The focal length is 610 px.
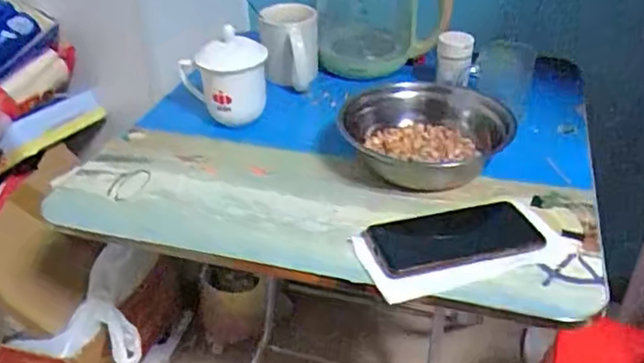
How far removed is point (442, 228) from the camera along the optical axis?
0.620 metres

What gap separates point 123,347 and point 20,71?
42.5 centimetres

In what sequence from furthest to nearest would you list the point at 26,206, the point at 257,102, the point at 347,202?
1. the point at 26,206
2. the point at 257,102
3. the point at 347,202

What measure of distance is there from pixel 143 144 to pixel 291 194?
8.39 inches

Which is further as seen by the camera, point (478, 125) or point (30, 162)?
point (30, 162)

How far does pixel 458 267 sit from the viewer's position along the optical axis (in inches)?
22.52

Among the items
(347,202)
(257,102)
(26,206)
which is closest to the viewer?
(347,202)

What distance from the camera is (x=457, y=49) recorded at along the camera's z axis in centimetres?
82.0

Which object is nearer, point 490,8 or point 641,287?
point 490,8

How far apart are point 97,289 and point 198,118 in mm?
316

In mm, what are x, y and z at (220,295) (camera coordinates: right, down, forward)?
(-176, 197, 1048)

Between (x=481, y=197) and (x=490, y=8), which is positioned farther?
(x=490, y=8)

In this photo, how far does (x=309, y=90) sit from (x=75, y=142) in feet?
1.261

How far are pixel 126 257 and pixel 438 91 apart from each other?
19.79 inches

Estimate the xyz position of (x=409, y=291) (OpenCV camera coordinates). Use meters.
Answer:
(0.079, 0.100, 0.547)

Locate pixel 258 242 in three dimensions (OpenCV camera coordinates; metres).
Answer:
(-0.064, 0.062, 0.615)

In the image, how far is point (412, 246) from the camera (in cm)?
59.7

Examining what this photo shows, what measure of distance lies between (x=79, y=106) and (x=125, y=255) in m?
0.270

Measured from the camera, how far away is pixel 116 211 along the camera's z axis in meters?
0.649

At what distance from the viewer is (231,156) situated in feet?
2.442

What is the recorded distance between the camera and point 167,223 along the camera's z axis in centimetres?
63.0

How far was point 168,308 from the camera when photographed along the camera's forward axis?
107.7 centimetres

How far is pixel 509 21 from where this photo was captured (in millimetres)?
893
